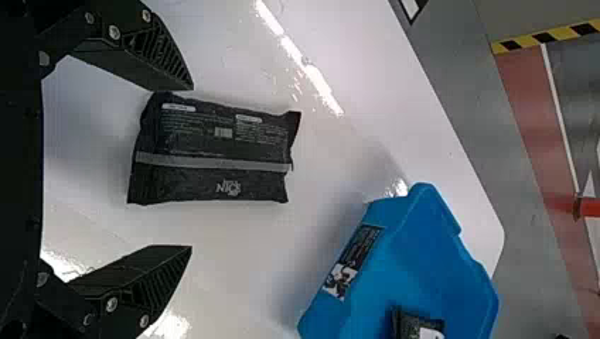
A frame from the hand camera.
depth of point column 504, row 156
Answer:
About 2.45m.
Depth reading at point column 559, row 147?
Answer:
Roughly 3.25m from the viewpoint.
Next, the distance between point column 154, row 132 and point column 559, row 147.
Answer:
They're about 4.19m apart.
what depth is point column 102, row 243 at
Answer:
0.22m, roughly.
